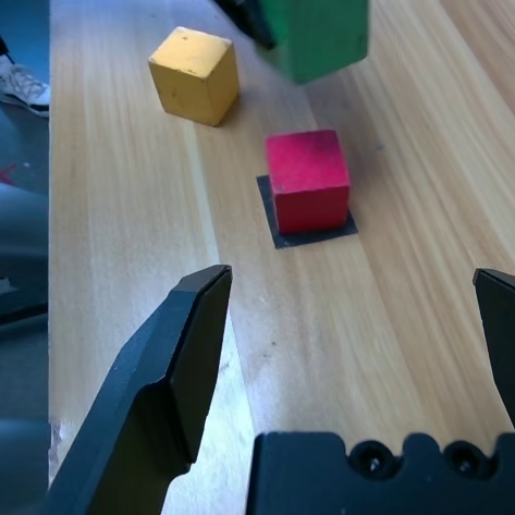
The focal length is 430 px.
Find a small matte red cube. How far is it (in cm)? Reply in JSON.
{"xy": [309, 180], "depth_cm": 21.9}
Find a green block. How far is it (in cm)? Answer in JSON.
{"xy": [321, 35], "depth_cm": 17.4}
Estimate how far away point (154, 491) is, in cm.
8.2
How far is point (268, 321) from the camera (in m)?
0.225
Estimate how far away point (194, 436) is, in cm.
9.4
